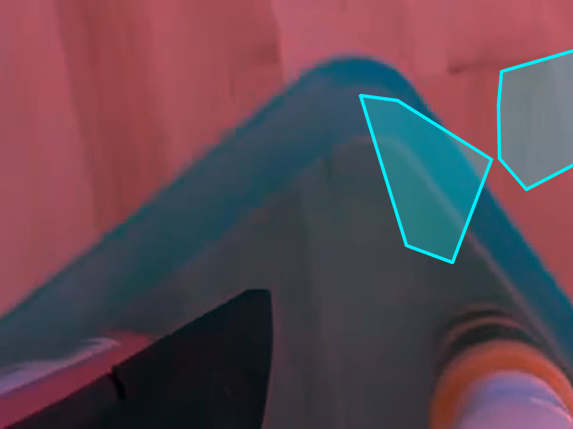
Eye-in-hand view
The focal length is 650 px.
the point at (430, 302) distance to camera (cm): 21.4
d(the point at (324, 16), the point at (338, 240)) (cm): 7.6
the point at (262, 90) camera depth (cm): 22.8
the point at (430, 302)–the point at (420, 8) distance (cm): 9.9
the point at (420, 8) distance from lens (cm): 21.5
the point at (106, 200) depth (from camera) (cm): 24.1
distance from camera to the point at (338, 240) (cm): 22.1
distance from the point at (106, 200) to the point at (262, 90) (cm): 6.7
